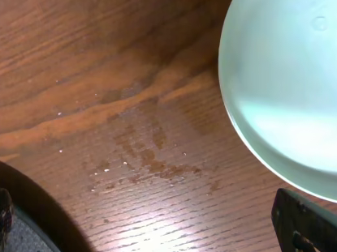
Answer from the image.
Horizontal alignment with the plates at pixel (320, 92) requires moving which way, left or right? Right!
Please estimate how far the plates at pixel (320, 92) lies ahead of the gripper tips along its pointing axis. 10.9 centimeters more.
